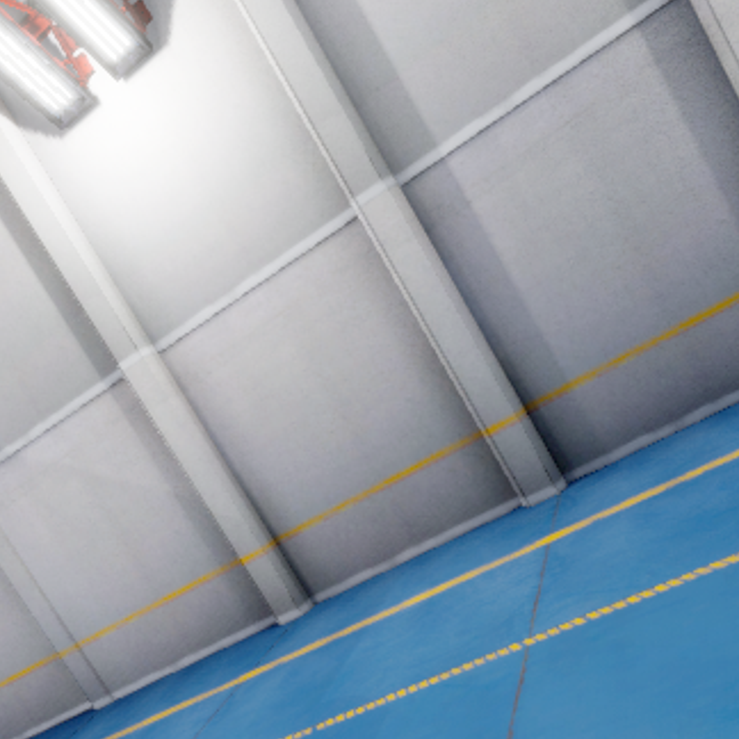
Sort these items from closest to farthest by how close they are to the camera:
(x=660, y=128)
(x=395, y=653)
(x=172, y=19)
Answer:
(x=395, y=653) → (x=660, y=128) → (x=172, y=19)

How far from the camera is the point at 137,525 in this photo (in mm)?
10581

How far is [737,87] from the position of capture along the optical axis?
24.0ft

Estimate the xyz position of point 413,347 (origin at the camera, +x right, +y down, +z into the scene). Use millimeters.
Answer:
(573, -216, 8912)

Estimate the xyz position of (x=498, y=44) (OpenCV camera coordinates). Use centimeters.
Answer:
(141, -340, 814)

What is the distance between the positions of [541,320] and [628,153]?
1.95 m

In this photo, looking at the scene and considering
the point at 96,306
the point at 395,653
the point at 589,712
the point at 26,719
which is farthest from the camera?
the point at 26,719

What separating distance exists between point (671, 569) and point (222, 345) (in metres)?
6.49

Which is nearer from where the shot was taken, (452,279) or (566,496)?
(566,496)

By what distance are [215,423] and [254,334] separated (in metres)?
1.36

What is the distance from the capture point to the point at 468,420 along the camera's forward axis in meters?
8.82

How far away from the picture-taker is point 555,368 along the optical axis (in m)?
8.41

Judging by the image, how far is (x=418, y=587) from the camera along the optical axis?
7.91 m

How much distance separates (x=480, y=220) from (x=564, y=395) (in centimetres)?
223

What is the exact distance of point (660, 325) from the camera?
798 centimetres

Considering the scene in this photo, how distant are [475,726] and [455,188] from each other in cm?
596

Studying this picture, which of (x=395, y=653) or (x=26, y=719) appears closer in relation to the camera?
(x=395, y=653)

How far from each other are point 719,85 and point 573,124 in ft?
4.80

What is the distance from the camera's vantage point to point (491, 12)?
812 centimetres

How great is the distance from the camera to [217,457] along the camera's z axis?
9.86 meters

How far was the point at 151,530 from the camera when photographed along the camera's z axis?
10.5 metres

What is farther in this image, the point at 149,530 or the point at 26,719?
the point at 26,719

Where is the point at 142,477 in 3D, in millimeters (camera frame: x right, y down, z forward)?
(-3152, 1584, 10426)
